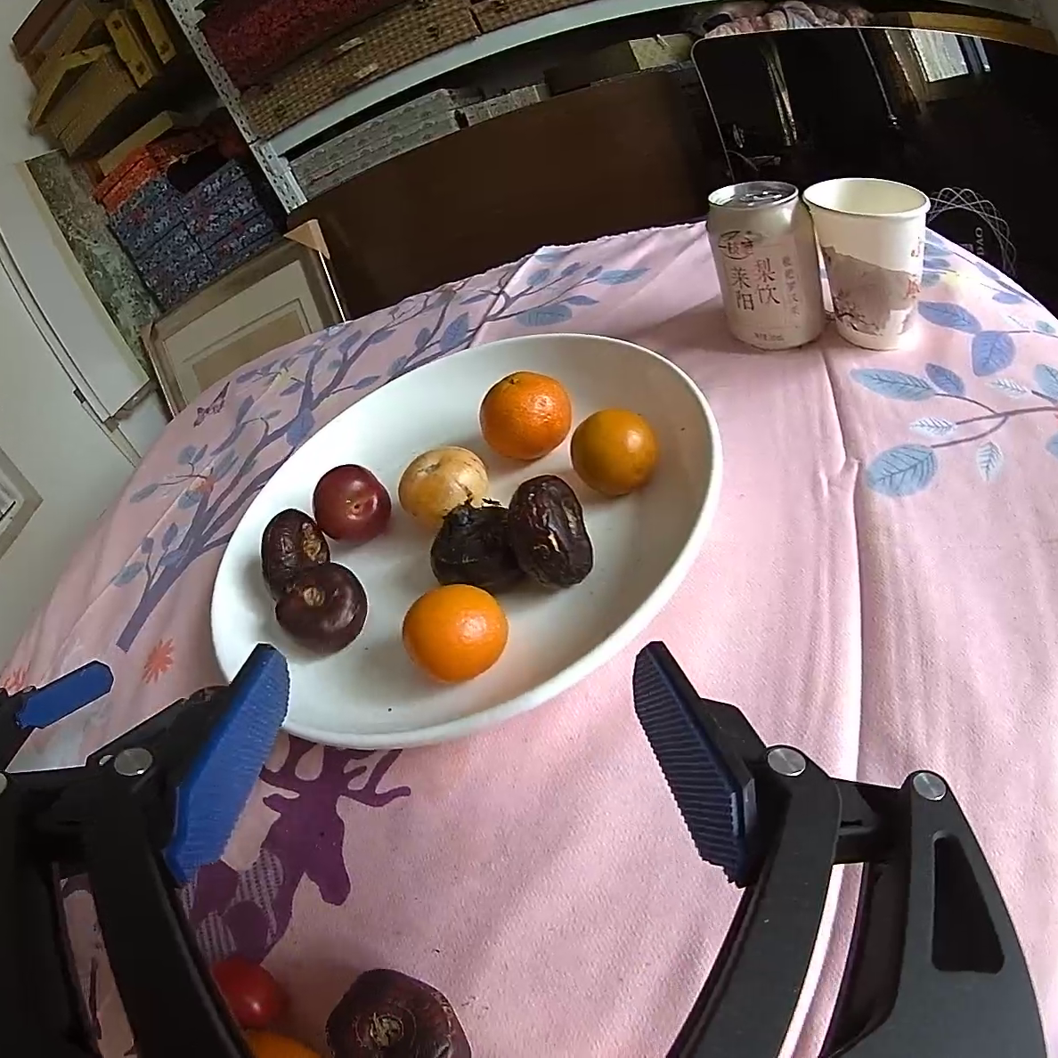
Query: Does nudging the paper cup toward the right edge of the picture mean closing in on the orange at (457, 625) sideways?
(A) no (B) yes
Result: A
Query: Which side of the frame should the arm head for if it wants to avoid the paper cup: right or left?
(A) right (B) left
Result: B
